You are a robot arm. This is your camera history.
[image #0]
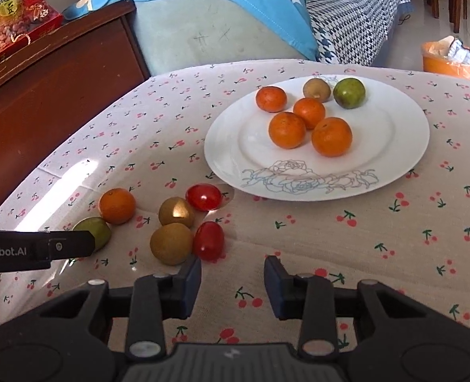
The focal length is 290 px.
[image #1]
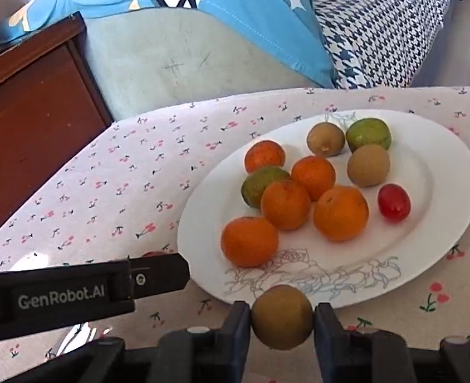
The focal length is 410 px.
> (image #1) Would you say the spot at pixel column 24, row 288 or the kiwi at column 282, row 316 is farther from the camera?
My answer is the kiwi at column 282, row 316.
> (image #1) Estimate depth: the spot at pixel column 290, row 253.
It's roughly 0.247 m from the lens.
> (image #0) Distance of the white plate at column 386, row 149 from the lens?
The camera is 0.212 m from the white plate at column 386, row 149.
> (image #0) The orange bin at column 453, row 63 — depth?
0.500 m, roughly.
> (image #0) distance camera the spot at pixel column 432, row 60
Roughly 0.555 m.
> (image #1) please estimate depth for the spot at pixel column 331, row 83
Around 0.445 m.
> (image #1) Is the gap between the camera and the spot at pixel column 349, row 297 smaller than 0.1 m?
No
